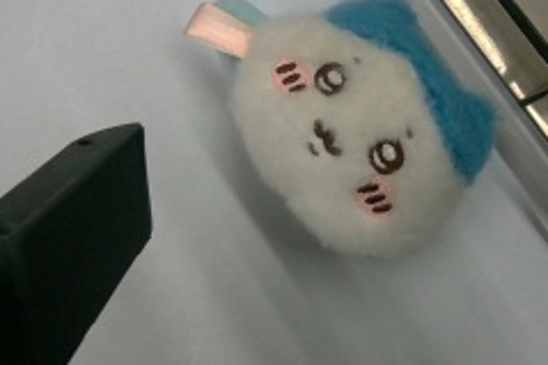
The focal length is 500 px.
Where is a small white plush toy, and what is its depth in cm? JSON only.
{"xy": [358, 134], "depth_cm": 10.8}
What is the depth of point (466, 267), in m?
0.139
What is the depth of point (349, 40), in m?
0.115
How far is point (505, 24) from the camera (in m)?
0.151
